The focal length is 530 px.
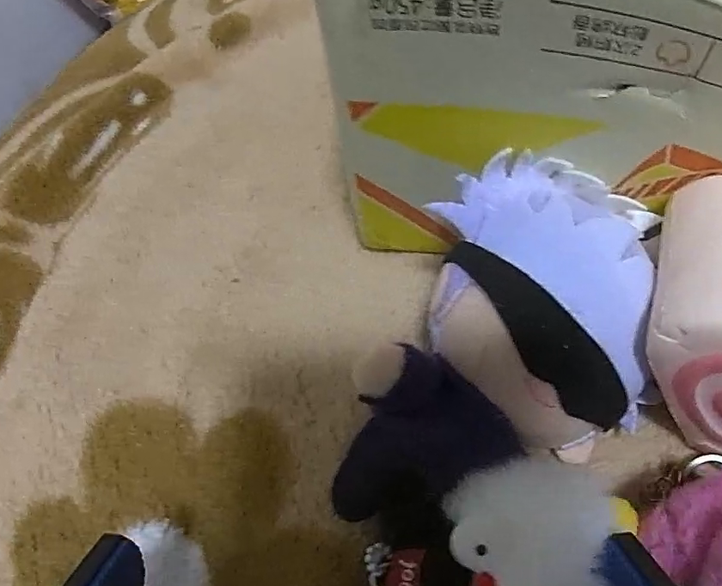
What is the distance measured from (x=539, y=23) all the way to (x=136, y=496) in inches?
6.39

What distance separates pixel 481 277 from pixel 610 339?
3.4cm

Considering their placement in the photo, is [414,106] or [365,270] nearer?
[414,106]

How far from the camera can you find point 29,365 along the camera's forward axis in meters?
0.17

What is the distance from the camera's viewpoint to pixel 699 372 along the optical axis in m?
0.10

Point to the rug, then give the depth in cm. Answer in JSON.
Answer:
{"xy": [170, 237], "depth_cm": 19.6}

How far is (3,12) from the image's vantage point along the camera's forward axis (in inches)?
30.67

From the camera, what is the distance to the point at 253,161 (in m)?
0.21

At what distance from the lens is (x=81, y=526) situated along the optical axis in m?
0.14

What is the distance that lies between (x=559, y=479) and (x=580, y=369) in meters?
0.03

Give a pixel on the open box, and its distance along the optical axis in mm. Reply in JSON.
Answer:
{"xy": [547, 49], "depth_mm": 97}

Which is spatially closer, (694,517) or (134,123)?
(694,517)

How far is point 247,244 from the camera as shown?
19.1 cm

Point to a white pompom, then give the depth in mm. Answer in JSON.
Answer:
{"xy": [170, 582], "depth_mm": 126}

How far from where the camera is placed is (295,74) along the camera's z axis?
0.777ft

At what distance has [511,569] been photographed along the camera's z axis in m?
0.09

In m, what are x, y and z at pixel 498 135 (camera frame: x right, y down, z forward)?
(0.033, -0.040, 0.124)

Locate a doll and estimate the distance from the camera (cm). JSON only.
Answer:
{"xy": [538, 332], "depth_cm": 11.5}

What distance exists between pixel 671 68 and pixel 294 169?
0.475ft

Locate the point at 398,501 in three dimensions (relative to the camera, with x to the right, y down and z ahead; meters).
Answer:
(0.009, 0.051, 0.124)

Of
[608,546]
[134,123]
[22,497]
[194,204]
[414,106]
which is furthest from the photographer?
[134,123]
